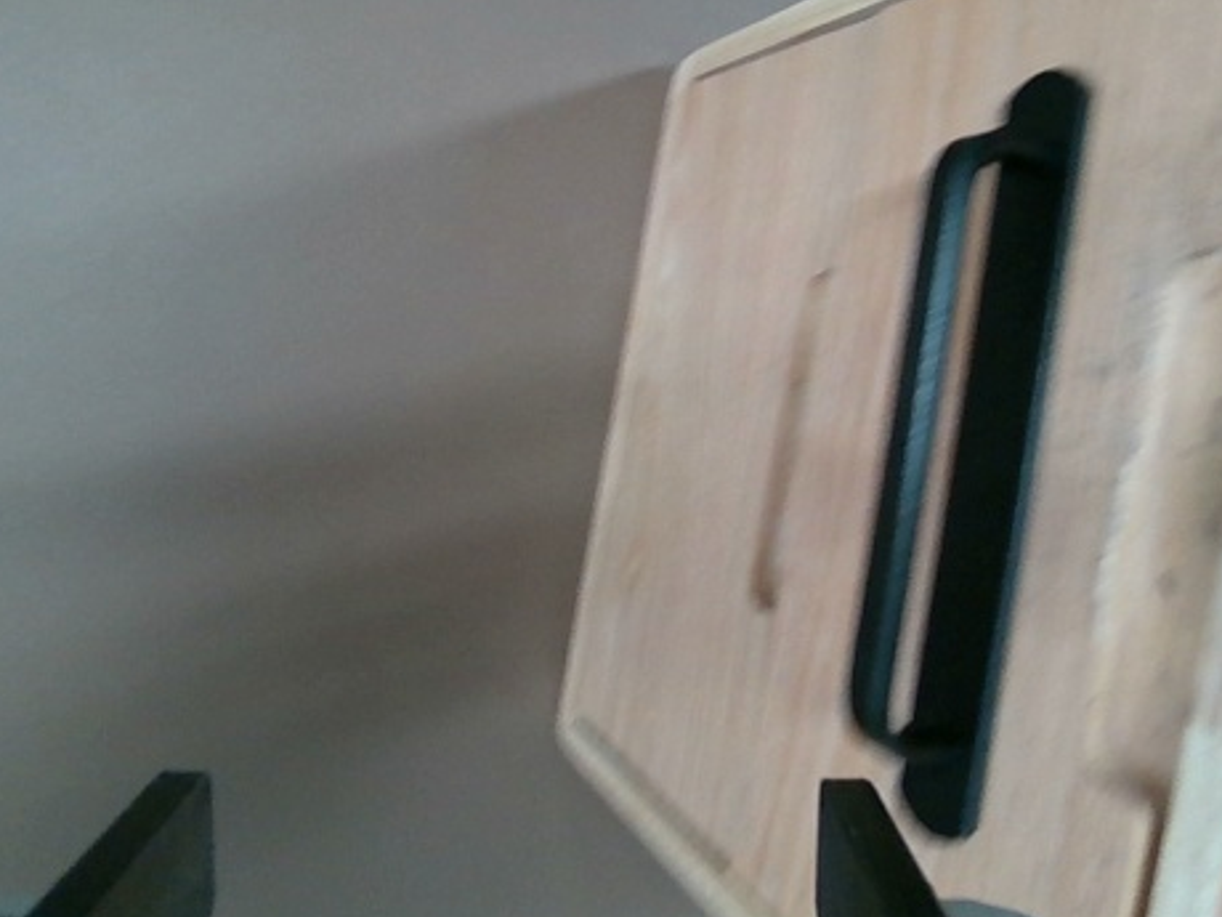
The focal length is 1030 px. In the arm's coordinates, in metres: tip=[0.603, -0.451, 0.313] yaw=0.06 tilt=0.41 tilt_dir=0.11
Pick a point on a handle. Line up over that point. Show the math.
Handle: pixel (952, 447)
Spot straight below the gripper: (266, 437)
Error right in the picture ~ 0.135 m
Error up in the picture ~ 0.027 m
Picture right, in the arm's axes = (cos(yaw), sin(yaw)) = (cos(0.06), sin(0.06)) = (0.998, 0.060)
Picture up, in the arm's axes = (-sin(yaw), cos(yaw)) = (-0.060, 0.998)
Move = error right * picture right + error up * picture up = 0.135 * (0.998, 0.060) + 0.027 * (-0.060, 0.998) = (0.133, 0.035) m
New position = tip + move = (0.603, -0.451) + (0.133, 0.035) = (0.736, -0.416) m
Distance to move = sqrt(0.133**2 + 0.035**2) = 0.138 m
Lined up before the move (within 0.02 m)? 0.138 >= 0.02, so no
